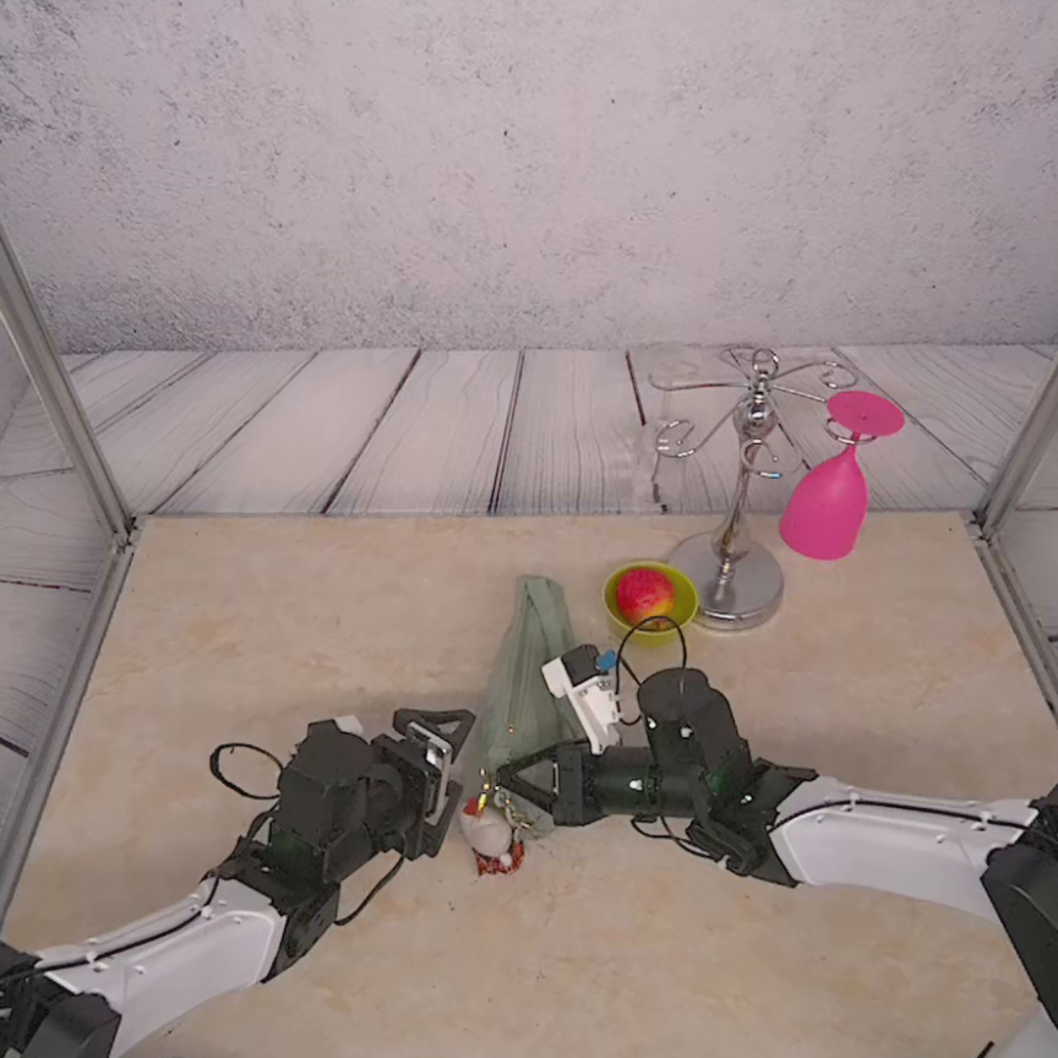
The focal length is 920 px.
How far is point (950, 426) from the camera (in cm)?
116.8
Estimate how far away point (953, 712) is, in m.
1.043
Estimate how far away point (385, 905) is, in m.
0.898
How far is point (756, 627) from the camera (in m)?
1.117
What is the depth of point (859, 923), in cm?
88.6
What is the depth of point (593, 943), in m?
0.877
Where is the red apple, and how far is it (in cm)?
(647, 599), 106.7 cm
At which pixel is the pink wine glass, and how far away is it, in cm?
(822, 516), 99.2 cm
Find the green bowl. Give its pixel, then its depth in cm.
(650, 604), 106.6 cm
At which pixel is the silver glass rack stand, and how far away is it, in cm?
(732, 581), 114.8 cm
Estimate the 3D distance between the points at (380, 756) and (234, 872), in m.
0.167
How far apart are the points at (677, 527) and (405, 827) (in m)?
0.628
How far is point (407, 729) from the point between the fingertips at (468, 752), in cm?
10.0
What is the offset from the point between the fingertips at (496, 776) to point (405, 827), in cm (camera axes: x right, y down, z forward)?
-7.5, 2.9, -6.2
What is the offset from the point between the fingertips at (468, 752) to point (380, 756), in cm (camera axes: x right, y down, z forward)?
-7.2, -1.1, -7.9
